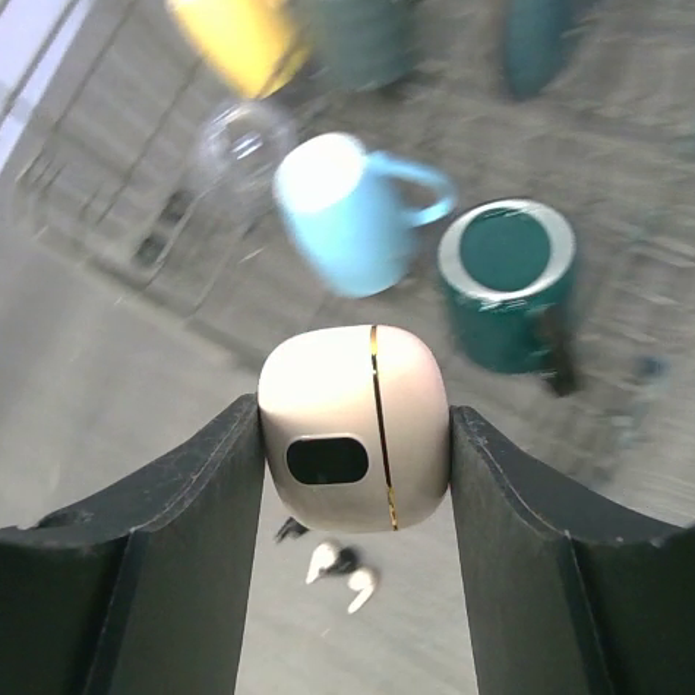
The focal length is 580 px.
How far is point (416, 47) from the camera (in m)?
0.511
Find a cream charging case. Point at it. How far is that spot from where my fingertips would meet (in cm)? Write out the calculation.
Where the fingertips would meet: at (357, 412), depth ≈ 14.9 cm
Cream charging case: at (354, 410), depth ≈ 12.4 cm
Forward = object depth − fingertip depth = 12.4 − 14.9 = -2.5 cm
Right of the fingertips ≈ 0.0 cm
Down from the fingertips ≈ -0.3 cm
Distance = √(forward² + right² + down²) = √((-2.5)² + 0.0² + (-0.3)²) = 2.5 cm
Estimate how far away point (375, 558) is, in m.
0.429
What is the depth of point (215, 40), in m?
0.494
